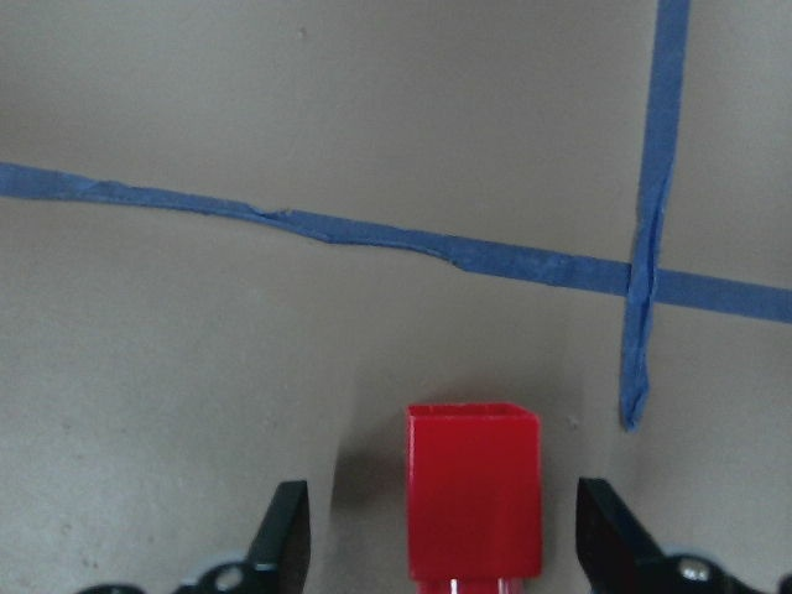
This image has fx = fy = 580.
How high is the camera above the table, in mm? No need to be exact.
168
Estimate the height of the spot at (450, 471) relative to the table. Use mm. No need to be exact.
31
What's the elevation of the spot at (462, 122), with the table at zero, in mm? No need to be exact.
0
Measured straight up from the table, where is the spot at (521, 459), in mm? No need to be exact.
31
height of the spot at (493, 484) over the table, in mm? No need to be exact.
32
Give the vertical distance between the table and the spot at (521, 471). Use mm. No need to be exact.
31
